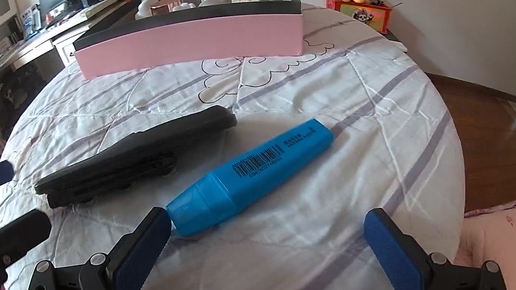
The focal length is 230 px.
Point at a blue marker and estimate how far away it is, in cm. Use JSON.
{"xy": [229, 188], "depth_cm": 10.7}
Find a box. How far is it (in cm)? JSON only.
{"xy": [375, 15], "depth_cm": 97.6}
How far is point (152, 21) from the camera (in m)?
0.193
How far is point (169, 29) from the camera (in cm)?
20.0
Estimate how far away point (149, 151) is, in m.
0.114
